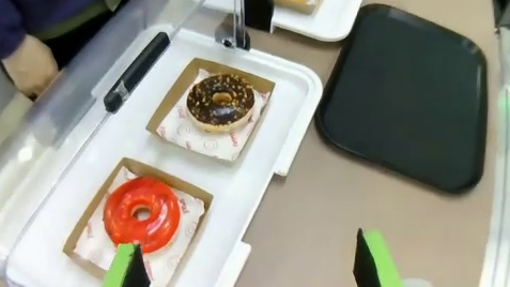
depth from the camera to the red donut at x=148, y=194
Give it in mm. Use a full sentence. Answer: The z-distance from the camera to the red donut at x=148, y=194 is 446 millimetres.
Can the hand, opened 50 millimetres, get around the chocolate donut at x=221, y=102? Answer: No.
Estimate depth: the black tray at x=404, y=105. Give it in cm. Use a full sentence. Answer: In this image, the depth of the black tray at x=404, y=105 is roughly 54.9 centimetres.
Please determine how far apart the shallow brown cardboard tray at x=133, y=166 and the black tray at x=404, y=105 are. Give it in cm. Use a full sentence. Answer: Between the shallow brown cardboard tray at x=133, y=166 and the black tray at x=404, y=105, the distance is 40.8 centimetres.
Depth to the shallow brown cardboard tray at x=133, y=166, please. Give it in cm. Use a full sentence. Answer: From where the picture was taken, the shallow brown cardboard tray at x=133, y=166 is about 48.1 centimetres away.
